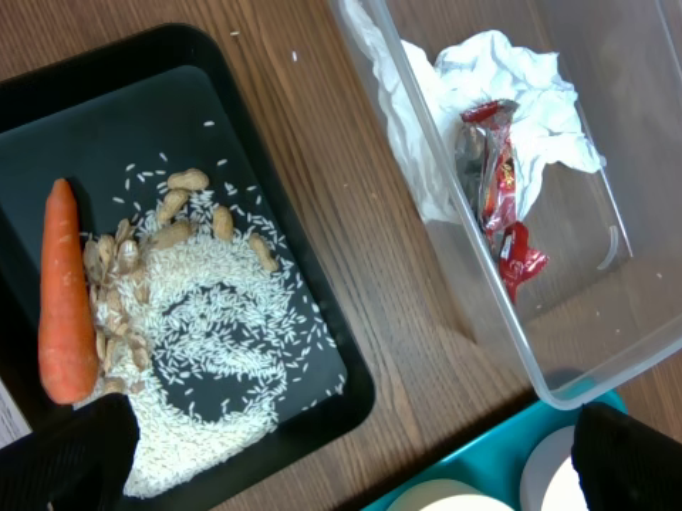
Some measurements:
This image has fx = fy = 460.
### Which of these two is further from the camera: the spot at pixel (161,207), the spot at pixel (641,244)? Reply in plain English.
In this photo, of the spot at pixel (161,207) and the spot at pixel (641,244), the more distant one is the spot at pixel (641,244).

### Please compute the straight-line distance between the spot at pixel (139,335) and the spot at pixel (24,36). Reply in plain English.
The Euclidean distance from the spot at pixel (139,335) to the spot at pixel (24,36) measures 0.198 m.

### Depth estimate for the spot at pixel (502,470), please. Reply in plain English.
The camera sees the spot at pixel (502,470) at a depth of 0.366 m.

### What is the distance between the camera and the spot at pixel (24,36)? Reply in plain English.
The range from the camera to the spot at pixel (24,36) is 0.288 m.

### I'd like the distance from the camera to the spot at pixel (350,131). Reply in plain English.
The depth of the spot at pixel (350,131) is 0.332 m.

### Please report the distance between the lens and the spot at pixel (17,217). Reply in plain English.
Along the camera's viewing axis, the spot at pixel (17,217) is 0.290 m out.

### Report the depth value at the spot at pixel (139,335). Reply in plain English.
Measured from the camera, the spot at pixel (139,335) is 0.302 m away.

